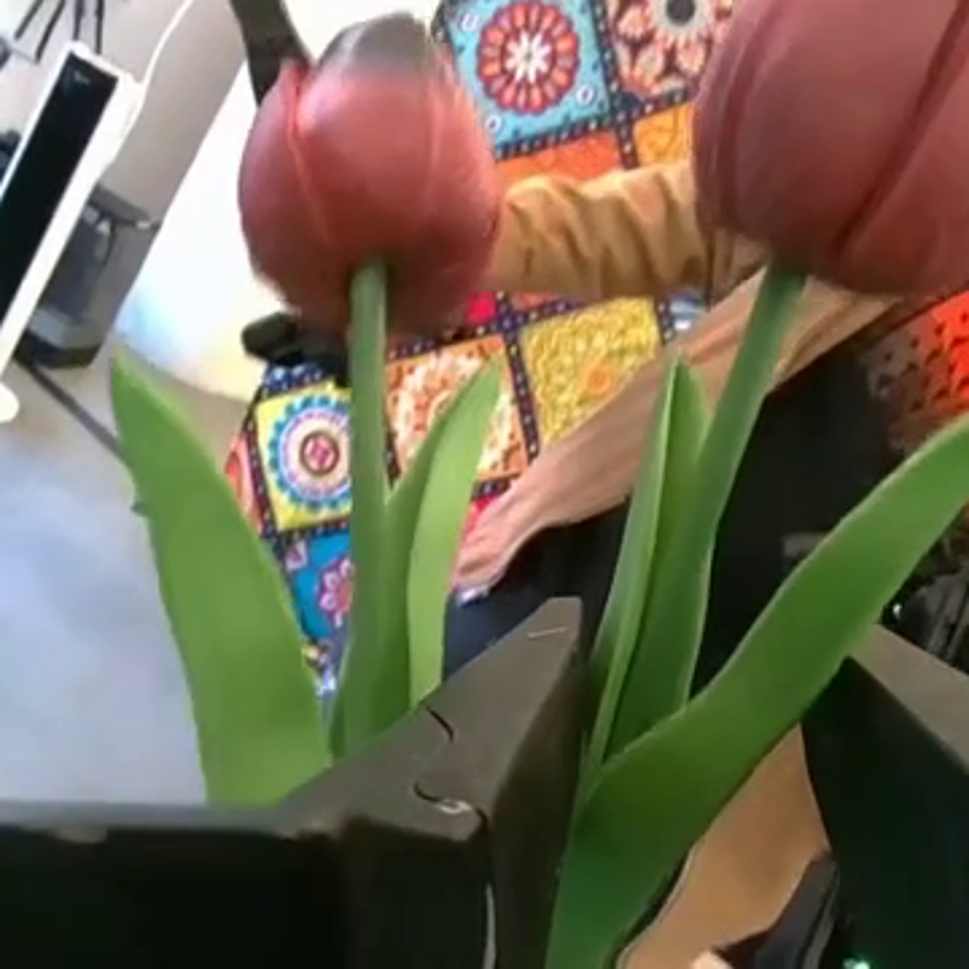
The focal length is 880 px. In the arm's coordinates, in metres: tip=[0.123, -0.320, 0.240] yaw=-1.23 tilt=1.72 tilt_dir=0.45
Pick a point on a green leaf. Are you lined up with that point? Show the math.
Green leaf: pixel (219, 577)
Spot straight below the gripper: (669, 645)
Offset right in the image ≈ -0.053 m
Offset up in the image ≈ 0.011 m
Image right, in the arm's axes = (cos(yaw), sin(yaw)) = (cos(-1.23), sin(-1.23)) = (0.334, -0.942)
Image up, in the arm's axes = (-sin(yaw), cos(yaw)) = (0.942, 0.334)
Move = offset right × image right + offset up × image up = -0.053 × (0.334, -0.942) + 0.011 × (0.942, 0.334) = (-0.007, 0.054) m
Target = tip + move = (0.123, -0.320) + (-0.007, 0.054) = (0.116, -0.266) m
Distance to move = √((-0.007)² + 0.054²) = 0.054 m
Lined up (within 0.02 m)? 0.054 ≥ 0.02, so no
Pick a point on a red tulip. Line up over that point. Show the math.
Red tulip: pixel (884, 111)
Spot straight below the gripper: (669, 645)
Offset right in the image ≈ -0.018 m (as if seen from straight overhead; perspective puts the point's pixel right of the landing spot)
Offset up in the image ≈ -0.009 m (as if seen from straight overhead; perspective puts the point's pixel above the landing spot)
Image right, in the arm's axes = (cos(yaw), sin(yaw)) = (cos(-1.23), sin(-1.23)) = (0.334, -0.942)
Image up, in the arm's axes = (-sin(yaw), cos(yaw)) = (0.942, 0.334)
Move = offset right × image right + offset up × image up = -0.018 × (0.334, -0.942) + (-0.009) × (0.942, 0.334) = (-0.014, 0.014) m
Target = tip + move = (0.123, -0.320) + (-0.014, 0.014) = (0.109, -0.306) m
Distance to move = √((-0.014)² + 0.014²) = 0.01980 m
Already lined up (within 0.02 m)? 0.01980 < 0.02, so yes
